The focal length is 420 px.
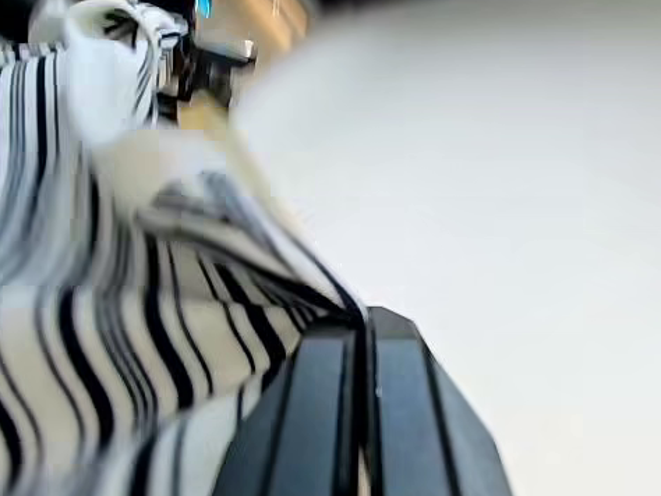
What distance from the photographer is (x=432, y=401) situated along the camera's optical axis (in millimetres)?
61

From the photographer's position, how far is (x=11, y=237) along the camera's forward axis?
0.159 meters

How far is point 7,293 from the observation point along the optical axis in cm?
14.5

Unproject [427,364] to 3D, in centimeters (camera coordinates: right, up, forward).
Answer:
(1.6, -1.9, 6.9)

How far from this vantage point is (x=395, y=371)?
6.5cm

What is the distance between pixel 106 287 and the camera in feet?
0.465

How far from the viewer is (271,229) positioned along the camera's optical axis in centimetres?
9.8

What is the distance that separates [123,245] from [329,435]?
112mm

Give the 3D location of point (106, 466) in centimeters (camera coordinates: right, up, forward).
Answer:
(-6.8, -6.6, 12.2)

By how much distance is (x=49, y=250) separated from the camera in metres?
0.155

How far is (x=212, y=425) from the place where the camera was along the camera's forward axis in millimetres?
120

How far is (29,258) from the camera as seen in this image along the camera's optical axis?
154mm

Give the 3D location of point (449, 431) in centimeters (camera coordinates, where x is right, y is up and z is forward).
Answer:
(1.7, -2.7, 6.0)
